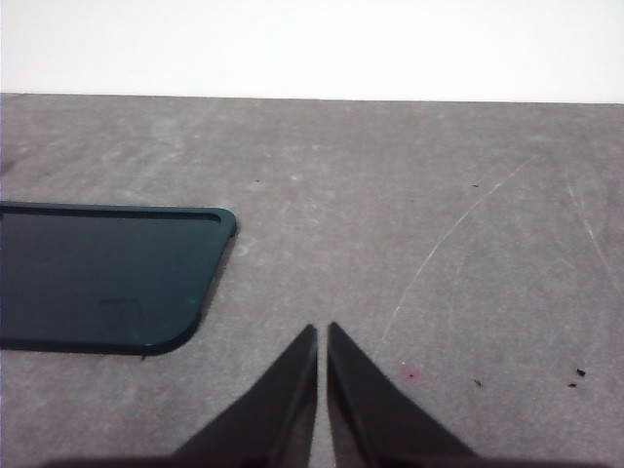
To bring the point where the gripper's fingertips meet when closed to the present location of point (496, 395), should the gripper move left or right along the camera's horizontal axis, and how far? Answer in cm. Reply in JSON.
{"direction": "right", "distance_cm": 9.7}

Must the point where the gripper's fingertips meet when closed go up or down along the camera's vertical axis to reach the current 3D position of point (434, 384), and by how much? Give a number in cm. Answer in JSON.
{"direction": "down", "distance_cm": 5.6}

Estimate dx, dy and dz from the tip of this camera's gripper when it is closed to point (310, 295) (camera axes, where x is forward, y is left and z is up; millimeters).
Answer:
(188, 8, -15)

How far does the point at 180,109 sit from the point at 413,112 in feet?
1.122

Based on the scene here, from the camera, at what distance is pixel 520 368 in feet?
0.851

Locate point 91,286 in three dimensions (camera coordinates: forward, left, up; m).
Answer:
(0.314, 0.162, -0.038)

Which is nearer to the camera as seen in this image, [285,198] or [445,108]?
[285,198]

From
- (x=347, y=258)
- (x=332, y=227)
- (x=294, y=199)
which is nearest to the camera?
(x=347, y=258)

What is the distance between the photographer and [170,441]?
8.66 inches

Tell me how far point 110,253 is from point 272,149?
0.243m

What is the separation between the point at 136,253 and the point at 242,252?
82 mm

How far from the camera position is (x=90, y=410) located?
23.4 cm

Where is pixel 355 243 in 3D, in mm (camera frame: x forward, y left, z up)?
(366, -30, -9)

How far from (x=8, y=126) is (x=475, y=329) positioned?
63.2 centimetres

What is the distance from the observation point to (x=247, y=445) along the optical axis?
6.9cm

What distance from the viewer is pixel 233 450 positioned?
0.068 metres

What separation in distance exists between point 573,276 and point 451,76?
427 mm

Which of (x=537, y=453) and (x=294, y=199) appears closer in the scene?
(x=537, y=453)

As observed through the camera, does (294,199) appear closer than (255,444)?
No

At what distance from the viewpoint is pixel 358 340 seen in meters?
0.276

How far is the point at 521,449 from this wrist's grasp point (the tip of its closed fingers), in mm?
156

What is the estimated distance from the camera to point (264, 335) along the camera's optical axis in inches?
11.00

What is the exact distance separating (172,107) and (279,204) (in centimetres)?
33.6

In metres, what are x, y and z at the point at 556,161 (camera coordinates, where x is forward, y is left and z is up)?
(0.506, -0.270, 0.082)

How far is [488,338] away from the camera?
0.916 ft

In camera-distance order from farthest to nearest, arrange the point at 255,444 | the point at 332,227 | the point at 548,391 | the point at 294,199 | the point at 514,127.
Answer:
the point at 514,127 → the point at 294,199 → the point at 332,227 → the point at 548,391 → the point at 255,444

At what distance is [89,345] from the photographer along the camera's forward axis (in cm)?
26.5
